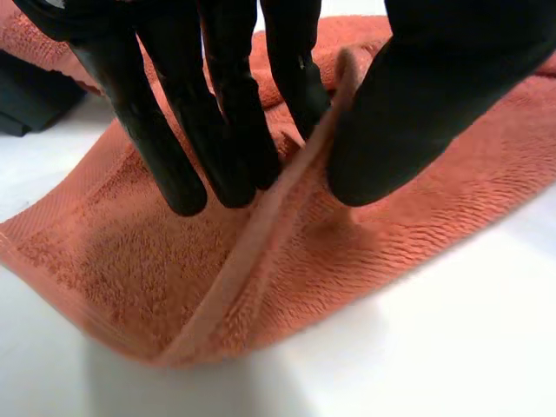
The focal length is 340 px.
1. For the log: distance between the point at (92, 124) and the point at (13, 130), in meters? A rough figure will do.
0.05
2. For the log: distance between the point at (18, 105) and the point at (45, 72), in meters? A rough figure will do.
0.04
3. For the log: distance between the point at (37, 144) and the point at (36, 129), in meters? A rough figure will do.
0.02
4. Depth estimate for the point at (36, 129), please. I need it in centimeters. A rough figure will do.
25
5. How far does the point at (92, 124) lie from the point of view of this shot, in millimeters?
265
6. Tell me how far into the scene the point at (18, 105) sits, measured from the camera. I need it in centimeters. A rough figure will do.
25
